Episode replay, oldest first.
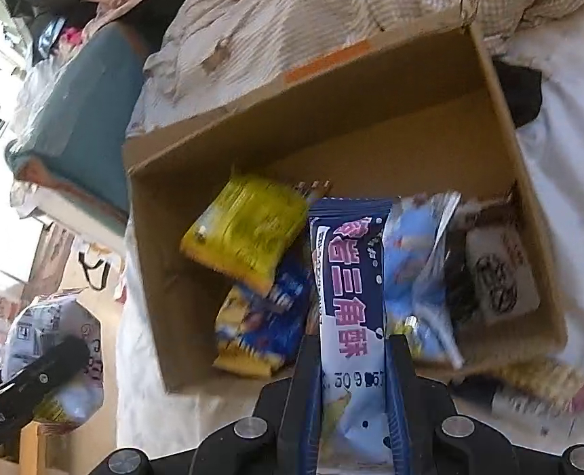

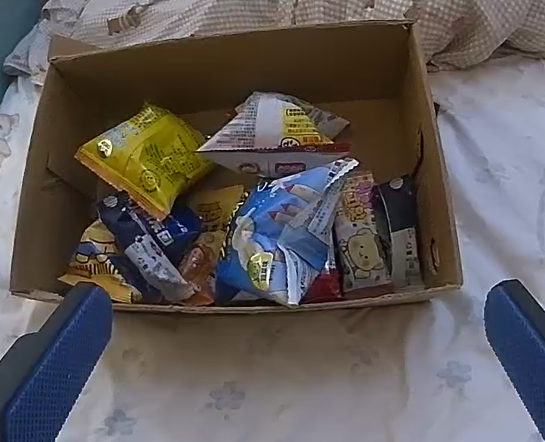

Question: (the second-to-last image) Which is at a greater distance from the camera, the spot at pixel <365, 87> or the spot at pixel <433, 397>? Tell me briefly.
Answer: That would be the spot at pixel <365, 87>.

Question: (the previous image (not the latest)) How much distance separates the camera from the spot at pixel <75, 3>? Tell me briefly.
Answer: Depth: 0.838 m.

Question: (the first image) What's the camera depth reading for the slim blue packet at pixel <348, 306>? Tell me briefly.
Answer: I'd estimate 0.109 m.

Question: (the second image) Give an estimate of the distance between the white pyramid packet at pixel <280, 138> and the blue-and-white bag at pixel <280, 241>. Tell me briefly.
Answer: approx 0.079 m

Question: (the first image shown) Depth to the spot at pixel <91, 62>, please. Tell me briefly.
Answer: About 0.711 m.

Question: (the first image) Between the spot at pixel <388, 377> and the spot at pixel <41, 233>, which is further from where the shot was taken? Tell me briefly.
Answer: I think the spot at pixel <41, 233>.

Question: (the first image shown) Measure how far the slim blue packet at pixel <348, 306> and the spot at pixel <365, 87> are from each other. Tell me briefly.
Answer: That's roughly 0.195 m.

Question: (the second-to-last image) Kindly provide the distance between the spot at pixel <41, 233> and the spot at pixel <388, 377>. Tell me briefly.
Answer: Close to 3.114 m.

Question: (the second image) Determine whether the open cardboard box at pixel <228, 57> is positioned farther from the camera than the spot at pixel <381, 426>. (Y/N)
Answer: Y.

